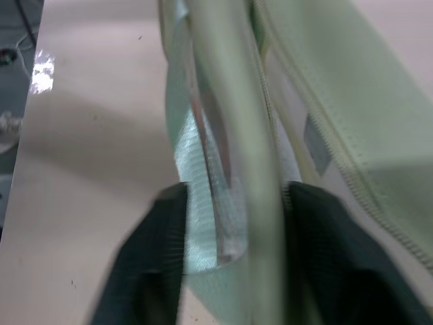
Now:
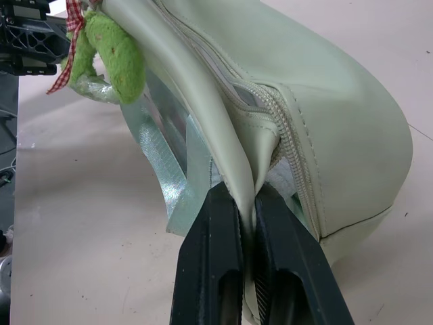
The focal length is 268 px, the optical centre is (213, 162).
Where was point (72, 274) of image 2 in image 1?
[65, 254]
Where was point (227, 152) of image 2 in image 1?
moved
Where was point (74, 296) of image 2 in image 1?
[61, 278]
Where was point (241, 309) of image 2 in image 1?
on the gripper
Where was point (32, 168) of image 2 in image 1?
[44, 108]
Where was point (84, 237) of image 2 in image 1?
[85, 218]
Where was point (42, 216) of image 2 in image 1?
[45, 173]
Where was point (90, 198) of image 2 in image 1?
[101, 172]
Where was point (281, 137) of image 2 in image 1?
moved
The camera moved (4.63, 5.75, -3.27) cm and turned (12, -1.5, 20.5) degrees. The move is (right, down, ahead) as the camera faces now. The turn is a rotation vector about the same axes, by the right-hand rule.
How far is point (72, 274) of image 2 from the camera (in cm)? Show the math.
Match in image 1: (65, 254)
Lens distortion: small
Corrected for the turn = (65, 254) rotated by (-12, 1.5, -20.5) degrees = (113, 372)
Disparity in y = 372 - 274 = 98 px
Pixels from centre = 372 - 162 = 210 px
Depth = (focal length * move down - pixels from centre * move ahead) / disparity = (268 * 5.75 - 210 * (-3.27)) / 98 = (1541 - (-686.7)) / 98 = 2227.7 / 98 = 22.7 cm
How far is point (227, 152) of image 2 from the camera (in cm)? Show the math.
Match in image 1: it moved, so can't triangulate
Depth by eye ≈ 7.6 cm
